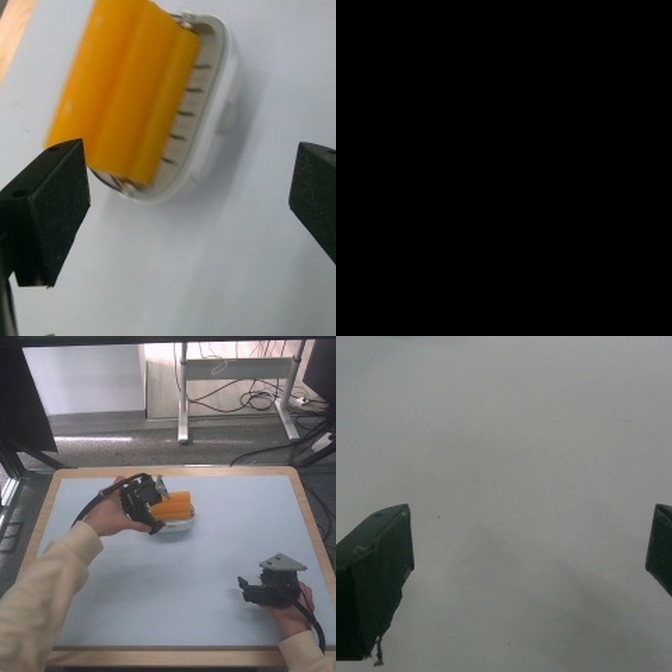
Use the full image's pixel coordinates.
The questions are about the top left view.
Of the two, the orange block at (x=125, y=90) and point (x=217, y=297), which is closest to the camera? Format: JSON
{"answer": "orange block at (x=125, y=90)"}
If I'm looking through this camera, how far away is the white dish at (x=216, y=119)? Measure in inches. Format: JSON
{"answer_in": 7.9}
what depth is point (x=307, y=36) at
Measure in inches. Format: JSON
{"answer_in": 8.8}
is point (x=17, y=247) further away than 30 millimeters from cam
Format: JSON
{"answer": true}
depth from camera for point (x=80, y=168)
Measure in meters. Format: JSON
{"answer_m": 0.101}
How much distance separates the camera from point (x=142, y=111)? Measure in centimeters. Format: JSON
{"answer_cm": 19.8}
